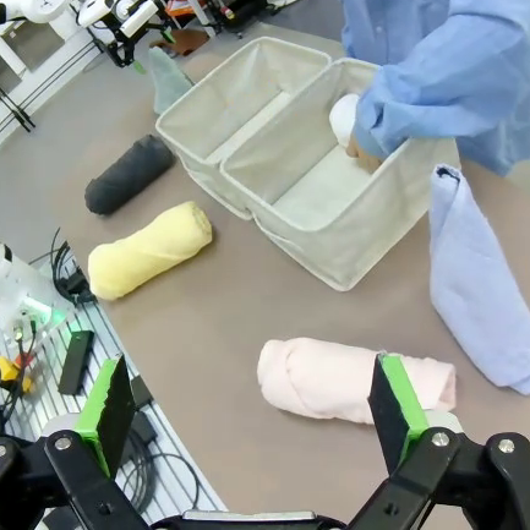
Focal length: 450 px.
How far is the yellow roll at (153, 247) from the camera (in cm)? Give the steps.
Actual size ≈ 22.7 cm
Opposite edges: (89, 281), (207, 220)
Apparent size = sqrt((207 - 89)^2 + (281 - 220)^2) = 133 px
Depth = focal length * actual size / apparent size = 450 * 22.7 / 133 = 76.8 cm
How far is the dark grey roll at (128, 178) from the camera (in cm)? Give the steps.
Actual size ≈ 7.9 cm
Opposite edges: (115, 162), (139, 191)
Apparent size = sqrt((139 - 115)^2 + (191 - 162)^2) = 38 px
Depth = focal length * actual size / apparent size = 450 * 7.9 / 38 = 93.6 cm
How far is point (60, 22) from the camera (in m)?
3.674
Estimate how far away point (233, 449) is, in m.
0.539
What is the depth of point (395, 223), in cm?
57.5
